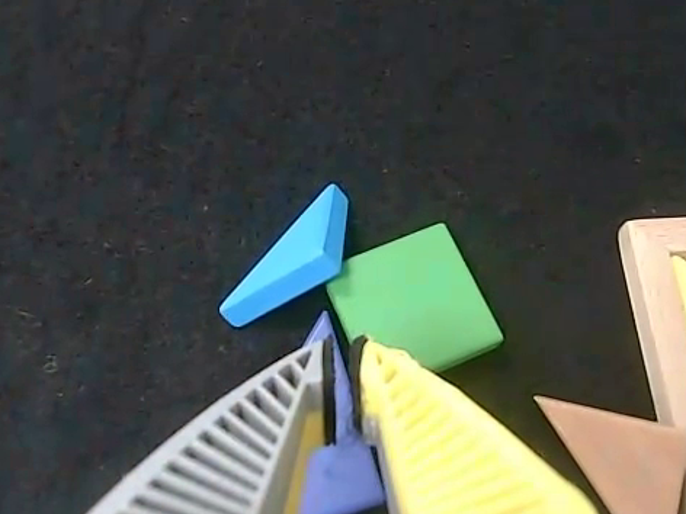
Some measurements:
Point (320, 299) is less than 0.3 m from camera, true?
Yes
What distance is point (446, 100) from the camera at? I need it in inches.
8.0 in.
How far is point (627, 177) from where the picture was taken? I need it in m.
Roughly 0.189 m.
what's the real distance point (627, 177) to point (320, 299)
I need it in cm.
I get 9.6 cm.
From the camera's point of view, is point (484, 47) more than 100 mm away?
Yes
